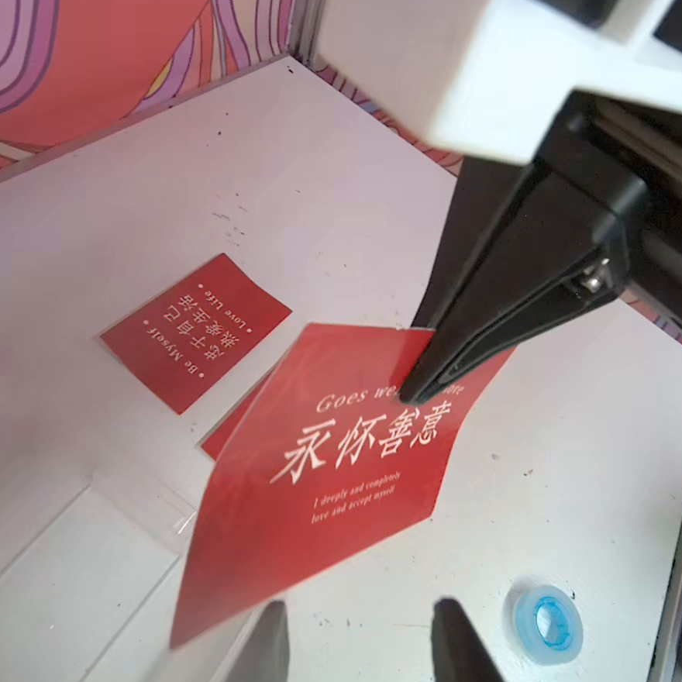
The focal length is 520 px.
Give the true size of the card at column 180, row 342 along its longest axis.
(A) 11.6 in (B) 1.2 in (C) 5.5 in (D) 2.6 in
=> (C)
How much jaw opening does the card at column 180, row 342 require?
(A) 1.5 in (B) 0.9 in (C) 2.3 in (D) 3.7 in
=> (D)
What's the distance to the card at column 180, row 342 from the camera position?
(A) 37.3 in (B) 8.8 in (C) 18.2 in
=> (C)
